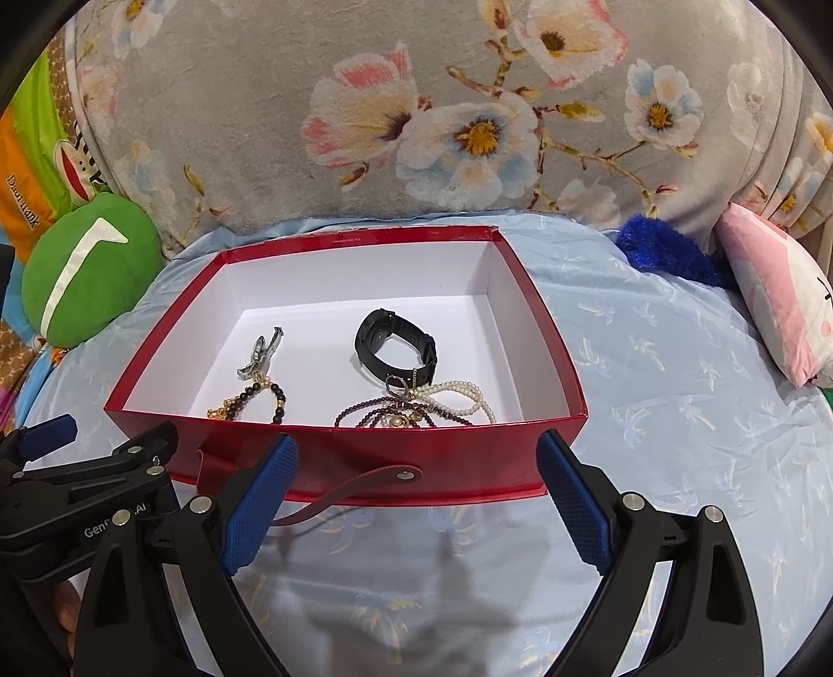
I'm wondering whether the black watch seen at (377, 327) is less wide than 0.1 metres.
Yes
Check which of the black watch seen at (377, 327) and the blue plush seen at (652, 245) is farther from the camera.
The blue plush
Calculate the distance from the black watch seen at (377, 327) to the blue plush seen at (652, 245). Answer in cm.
43.1 centimetres
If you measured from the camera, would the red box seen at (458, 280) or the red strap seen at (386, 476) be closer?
The red strap
